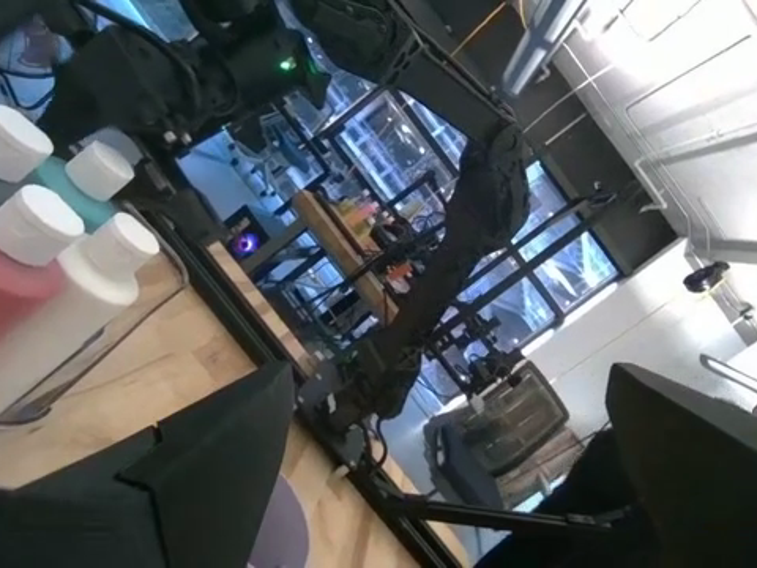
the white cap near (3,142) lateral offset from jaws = left 0.191 meters
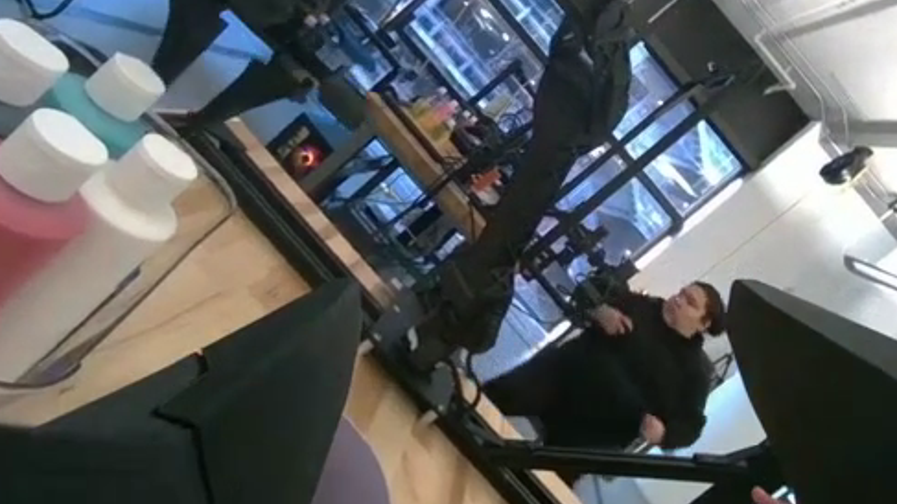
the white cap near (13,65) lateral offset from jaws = left 0.198 meters
